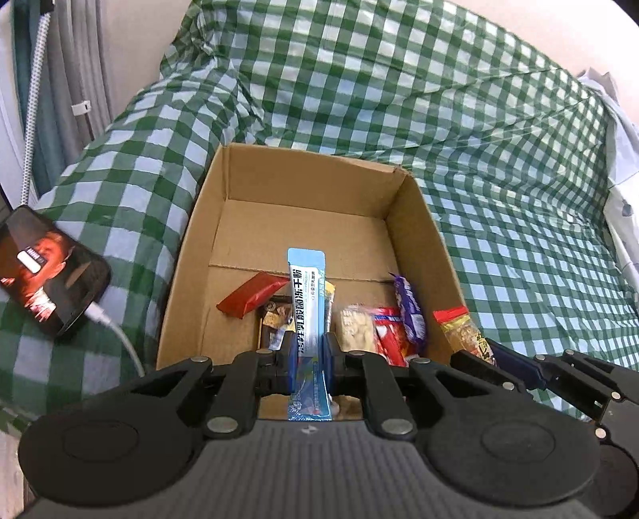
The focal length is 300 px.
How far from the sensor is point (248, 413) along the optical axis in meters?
0.063

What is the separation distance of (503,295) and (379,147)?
1.302ft

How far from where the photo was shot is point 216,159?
0.346 meters

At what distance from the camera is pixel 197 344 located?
11.69 inches

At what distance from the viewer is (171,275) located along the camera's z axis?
27.3cm

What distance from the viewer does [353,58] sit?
1.646ft

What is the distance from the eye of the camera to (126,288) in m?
0.212

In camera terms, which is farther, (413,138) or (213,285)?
(413,138)

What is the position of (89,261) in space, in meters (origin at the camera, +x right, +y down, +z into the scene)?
(-0.174, -0.003, 0.186)

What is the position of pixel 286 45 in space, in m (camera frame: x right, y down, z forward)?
(-0.050, -0.446, 0.479)

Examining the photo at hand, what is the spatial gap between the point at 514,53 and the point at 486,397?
819 millimetres

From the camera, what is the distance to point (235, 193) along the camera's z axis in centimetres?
43.6

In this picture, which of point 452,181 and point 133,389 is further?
point 452,181

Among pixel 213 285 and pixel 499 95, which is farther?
pixel 499 95

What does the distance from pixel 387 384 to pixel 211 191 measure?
32.8 centimetres

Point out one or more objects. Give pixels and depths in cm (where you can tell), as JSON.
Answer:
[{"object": "red packet", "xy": [250, 298], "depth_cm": 32.1}, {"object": "phone", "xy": [44, 276]}, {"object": "open cardboard box", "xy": [423, 224], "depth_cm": 36.8}, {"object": "long light-blue stick sachet", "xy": [306, 304], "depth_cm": 16.2}]

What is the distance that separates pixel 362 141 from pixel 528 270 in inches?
18.35

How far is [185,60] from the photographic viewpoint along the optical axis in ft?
1.668
